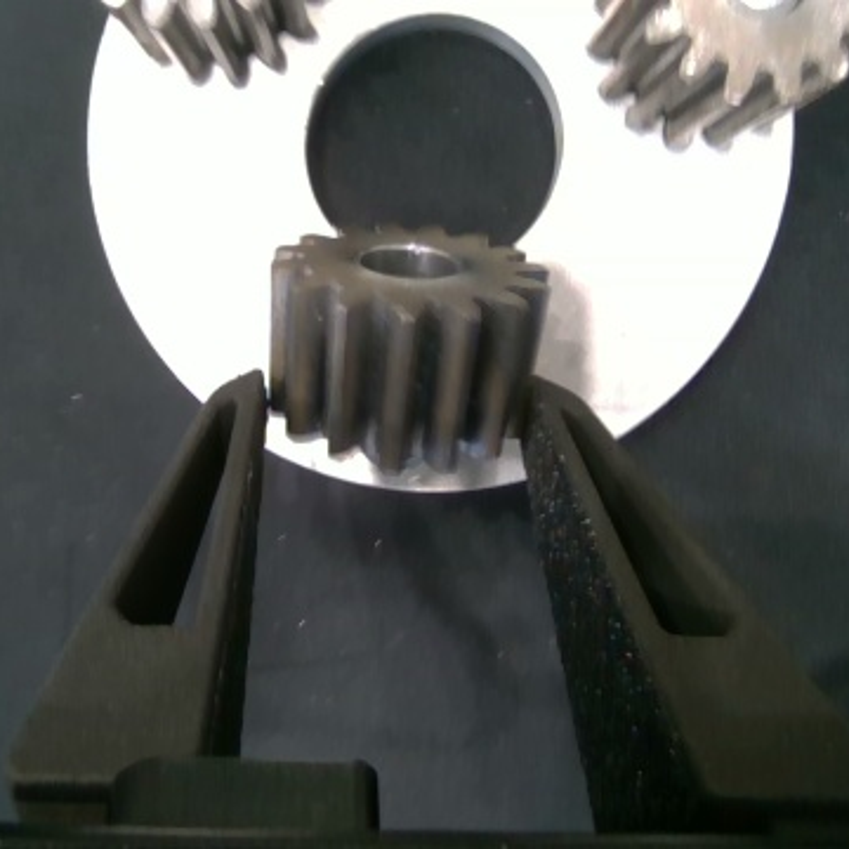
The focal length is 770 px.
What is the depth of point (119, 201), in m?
0.153
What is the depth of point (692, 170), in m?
0.148
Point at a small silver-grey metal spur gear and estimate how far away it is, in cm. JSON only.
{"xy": [409, 307], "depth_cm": 10.8}
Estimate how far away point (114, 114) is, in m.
0.151
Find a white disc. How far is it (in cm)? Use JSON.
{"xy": [654, 227], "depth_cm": 14.9}
